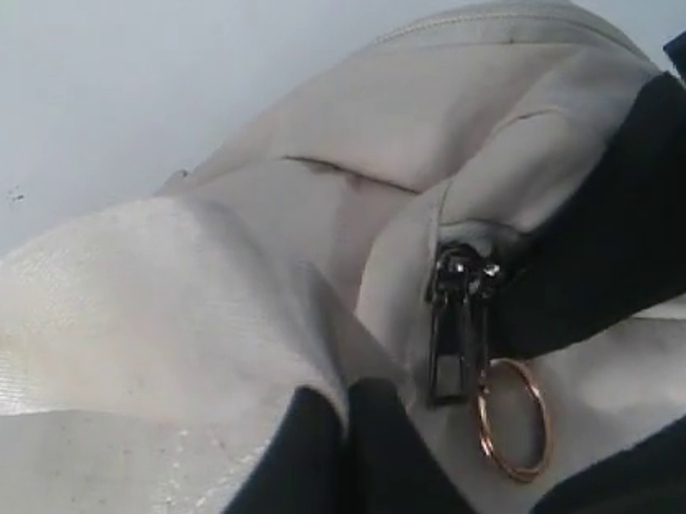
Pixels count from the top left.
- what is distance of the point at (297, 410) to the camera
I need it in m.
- The camera is 0.104 m from the point at (297, 410).
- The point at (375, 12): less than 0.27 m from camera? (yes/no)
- no
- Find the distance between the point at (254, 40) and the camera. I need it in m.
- Roughly 0.470 m.
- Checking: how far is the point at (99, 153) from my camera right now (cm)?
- That's 40.7 cm.
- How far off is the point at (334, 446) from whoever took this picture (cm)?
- Close to 9.6 cm.
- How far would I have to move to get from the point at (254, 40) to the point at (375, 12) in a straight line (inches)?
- They're about 3.4 in apart.
